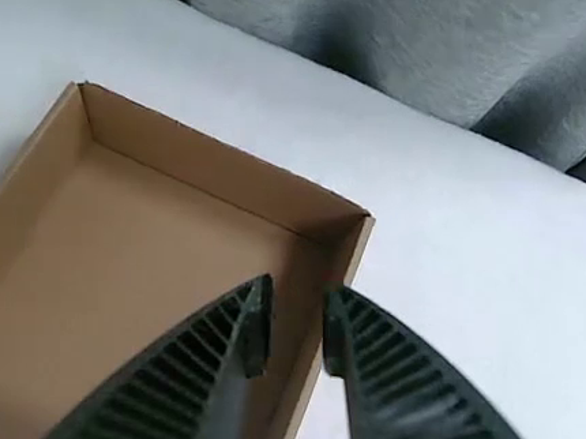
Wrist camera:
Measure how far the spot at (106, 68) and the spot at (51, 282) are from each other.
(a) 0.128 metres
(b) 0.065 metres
(a)
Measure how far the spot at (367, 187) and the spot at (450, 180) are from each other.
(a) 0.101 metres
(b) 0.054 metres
(b)
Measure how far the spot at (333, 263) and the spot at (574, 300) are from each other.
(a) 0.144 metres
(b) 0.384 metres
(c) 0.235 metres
(a)
